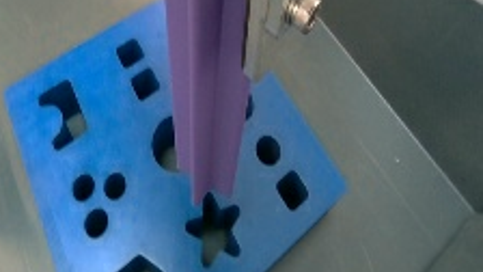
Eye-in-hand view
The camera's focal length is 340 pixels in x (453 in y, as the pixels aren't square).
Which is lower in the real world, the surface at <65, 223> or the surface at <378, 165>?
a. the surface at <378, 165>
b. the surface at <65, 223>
a. the surface at <378, 165>

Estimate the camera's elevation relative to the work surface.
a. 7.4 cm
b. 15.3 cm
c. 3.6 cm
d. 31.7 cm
d. 31.7 cm

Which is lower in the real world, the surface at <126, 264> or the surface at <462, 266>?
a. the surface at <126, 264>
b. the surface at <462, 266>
b. the surface at <462, 266>

